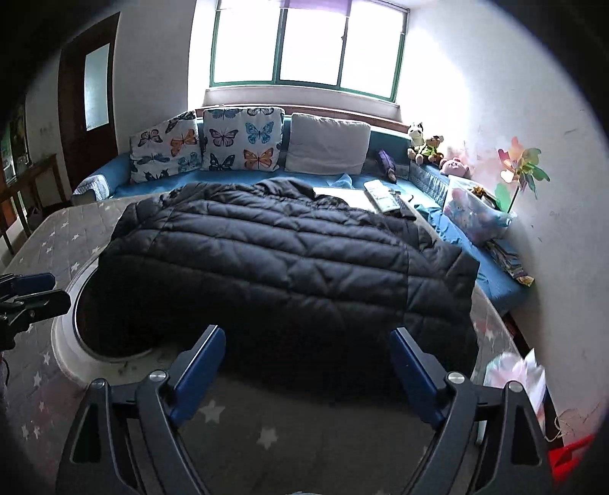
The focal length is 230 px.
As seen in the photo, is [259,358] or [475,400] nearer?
[475,400]

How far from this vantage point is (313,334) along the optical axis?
0.628ft

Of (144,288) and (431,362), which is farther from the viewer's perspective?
(144,288)

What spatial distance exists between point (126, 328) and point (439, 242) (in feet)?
1.418

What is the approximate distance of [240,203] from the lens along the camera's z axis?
314 mm

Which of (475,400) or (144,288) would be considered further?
(144,288)

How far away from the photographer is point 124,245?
0.221m

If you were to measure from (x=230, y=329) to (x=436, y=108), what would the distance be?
284.5 centimetres

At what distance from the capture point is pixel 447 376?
2.77 inches

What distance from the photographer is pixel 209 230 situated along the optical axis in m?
0.250

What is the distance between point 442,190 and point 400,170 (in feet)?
2.089

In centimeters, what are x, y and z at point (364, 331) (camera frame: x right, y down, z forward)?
(5.1, 5.7, 18.9)

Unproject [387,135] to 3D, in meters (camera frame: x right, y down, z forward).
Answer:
(0.826, -1.279, 1.981)

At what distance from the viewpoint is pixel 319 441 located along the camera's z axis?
18.1 centimetres

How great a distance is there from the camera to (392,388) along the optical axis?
20.0cm

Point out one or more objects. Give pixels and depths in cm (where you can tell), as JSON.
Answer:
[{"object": "remote", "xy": [385, 196], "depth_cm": 58.0}, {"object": "grey cushion", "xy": [327, 144]}, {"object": "pinwheel", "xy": [522, 167]}, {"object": "blue bench", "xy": [160, 182]}, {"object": "black quilted puffer jacket", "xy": [274, 266], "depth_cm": 21.9}, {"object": "plastic bag", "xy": [475, 217], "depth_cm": 123.0}]

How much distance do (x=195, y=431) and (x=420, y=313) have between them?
25.0cm

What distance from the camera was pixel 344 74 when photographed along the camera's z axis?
7.679 ft
